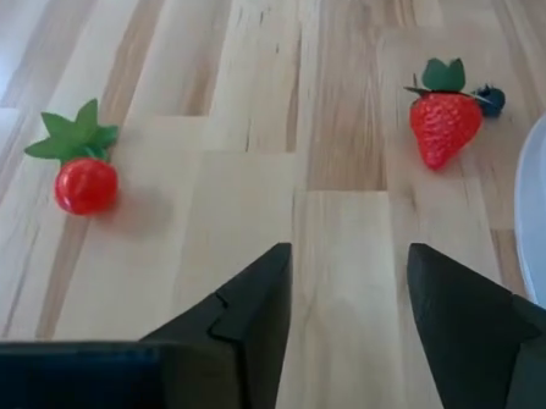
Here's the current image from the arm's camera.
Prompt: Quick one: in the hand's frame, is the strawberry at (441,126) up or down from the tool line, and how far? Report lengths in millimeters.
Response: You'd move 24 mm up.

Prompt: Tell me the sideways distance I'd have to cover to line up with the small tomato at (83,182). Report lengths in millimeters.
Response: Should be 110 mm left.

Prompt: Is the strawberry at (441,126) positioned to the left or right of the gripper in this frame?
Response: Should be right.

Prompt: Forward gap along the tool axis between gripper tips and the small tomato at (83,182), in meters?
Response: Approximately 0.060 m.

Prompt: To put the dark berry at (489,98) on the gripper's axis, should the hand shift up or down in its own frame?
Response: Go up.

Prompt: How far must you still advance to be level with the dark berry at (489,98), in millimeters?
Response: About 107 mm, forward only.

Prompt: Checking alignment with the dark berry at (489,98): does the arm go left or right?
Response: The dark berry at (489,98)? right.

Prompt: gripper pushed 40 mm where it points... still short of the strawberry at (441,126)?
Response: yes

